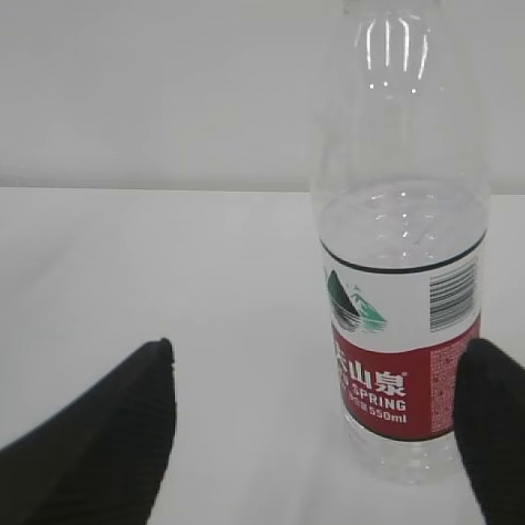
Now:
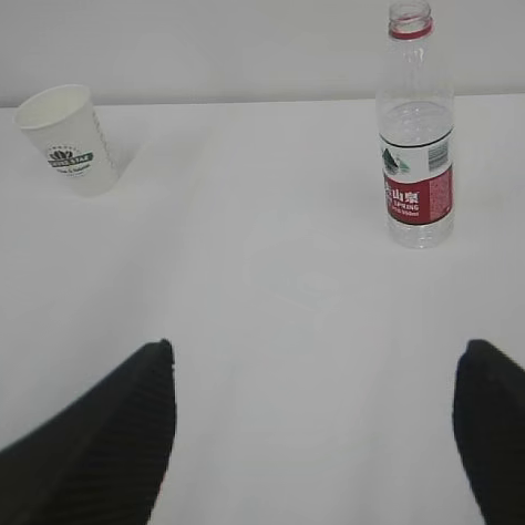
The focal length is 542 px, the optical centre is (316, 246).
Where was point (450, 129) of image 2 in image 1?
[478, 238]
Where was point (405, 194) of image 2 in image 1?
[377, 375]
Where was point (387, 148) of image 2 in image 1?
[334, 273]
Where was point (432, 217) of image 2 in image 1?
[435, 427]
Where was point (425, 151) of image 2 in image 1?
[423, 283]
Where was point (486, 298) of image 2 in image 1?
out of view
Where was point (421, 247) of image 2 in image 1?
[411, 482]
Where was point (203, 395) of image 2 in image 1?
out of view
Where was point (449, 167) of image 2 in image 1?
[474, 322]
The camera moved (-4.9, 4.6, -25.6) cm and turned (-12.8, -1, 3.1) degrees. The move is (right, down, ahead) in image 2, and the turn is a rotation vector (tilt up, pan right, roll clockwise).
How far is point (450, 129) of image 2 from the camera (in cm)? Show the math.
Same point in image 1: (478, 238)
Lens distortion: small
With the camera's turn undone = (478, 238) rotated by (12.8, 1, -3.1) degrees = (490, 105)
Shift in x = 490 − 450 = 40 px
Pixels from centre = 490 − 316 = 174 px
Depth = (focal length × move right − pixels from centre × move ahead) ÷ shift = (542 × (-4.9) − 174 × (-25.6)) ÷ 40 = (-2655.8 − (-4454.4)) ÷ 40 = 1798.6 ÷ 40 = 45.0 cm
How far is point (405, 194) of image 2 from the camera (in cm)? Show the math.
Same point in image 1: (377, 375)
Lens distortion: small
With the camera's turn undone = (377, 375) rotated by (12.8, 1, -3.1) degrees = (388, 248)
Shift in y = 248 − 194 = 54 px
Pixels from centre = 248 − 246 = 2 px
Depth = (focal length × move down − pixels from centre × move ahead) ÷ shift = (542 × 4.6 − 2 × (-25.6)) ÷ 54 = (2493.2 − (-51.2)) ÷ 54 = 2544.4 ÷ 54 = 47.1 cm
